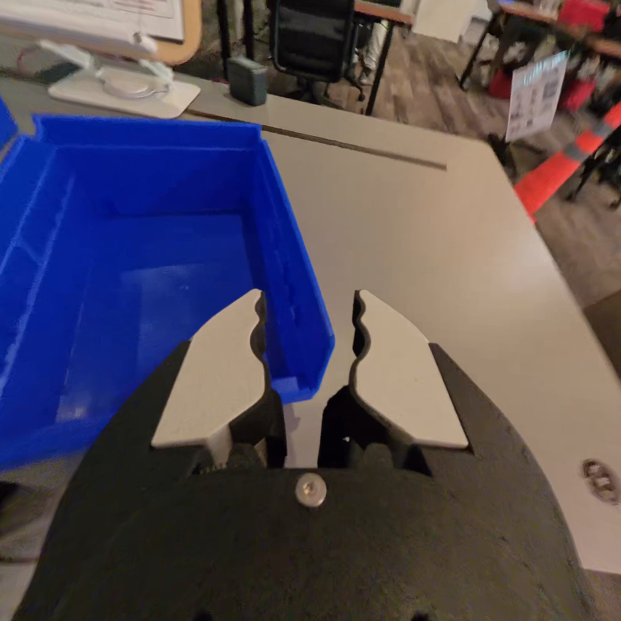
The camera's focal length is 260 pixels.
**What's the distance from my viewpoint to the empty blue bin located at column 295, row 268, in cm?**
~21.2 cm.

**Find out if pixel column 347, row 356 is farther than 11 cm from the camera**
Yes.

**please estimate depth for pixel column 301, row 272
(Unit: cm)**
~20.0 cm.

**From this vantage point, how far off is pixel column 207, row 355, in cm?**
~8.6 cm.

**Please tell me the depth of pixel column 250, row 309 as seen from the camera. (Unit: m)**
~0.110 m.

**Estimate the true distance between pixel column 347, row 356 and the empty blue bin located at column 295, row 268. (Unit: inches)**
~4.4 in.

